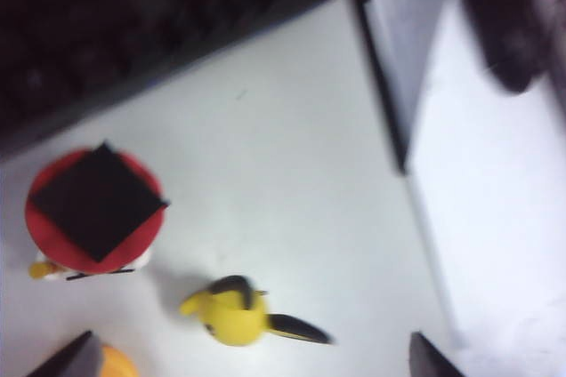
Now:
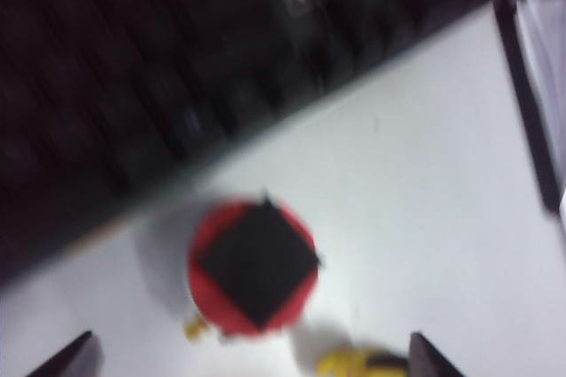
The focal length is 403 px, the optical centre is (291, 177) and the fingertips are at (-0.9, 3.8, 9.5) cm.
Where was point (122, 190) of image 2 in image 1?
out of view
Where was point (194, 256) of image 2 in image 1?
[29, 198]
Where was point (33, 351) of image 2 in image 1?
out of view
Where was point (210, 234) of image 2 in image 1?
[46, 177]
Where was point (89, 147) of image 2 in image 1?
out of view
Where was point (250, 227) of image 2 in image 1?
[87, 169]
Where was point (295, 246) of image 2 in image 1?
[136, 188]
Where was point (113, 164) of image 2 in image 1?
out of view
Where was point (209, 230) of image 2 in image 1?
[46, 174]
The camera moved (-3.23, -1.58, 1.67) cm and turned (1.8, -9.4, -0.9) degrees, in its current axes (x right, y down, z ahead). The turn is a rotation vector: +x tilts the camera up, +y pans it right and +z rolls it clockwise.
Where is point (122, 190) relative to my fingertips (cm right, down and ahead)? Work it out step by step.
Match in image 1: out of view, so can't triangulate
Depth by eye: about 14.9 cm
Right of the camera = (x - centre x) * depth / focal length = (122 - 291) * 14.9 / 403 = -6.2 cm
Down from the camera = (y - centre y) * depth / focal length = (190 - 177) * 14.9 / 403 = 0.5 cm
Offset = (right, down, depth) - fingertips = (-6.2, 0.5, 14.9) - (-0.9, 3.8, 9.5) = (-5.3, -3.3, 5.4) cm
Between the fingers? no
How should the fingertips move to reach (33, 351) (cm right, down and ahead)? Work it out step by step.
Match in image 1: out of view, so can't triangulate
Depth by eye: about 16.0 cm
Right of the camera = (x - centre x) * depth / focal length = (33 - 291) * 16.0 / 403 = -10.2 cm
Down from the camera = (y - centre y) * depth / focal length = (351 - 177) * 16.0 / 403 = 6.9 cm
Offset = (right, down, depth) - fingertips = (-10.2, 6.9, 16.0) - (-0.9, 3.8, 9.5) = (-9.3, 3.1, 6.5) cm
Between the fingers? no
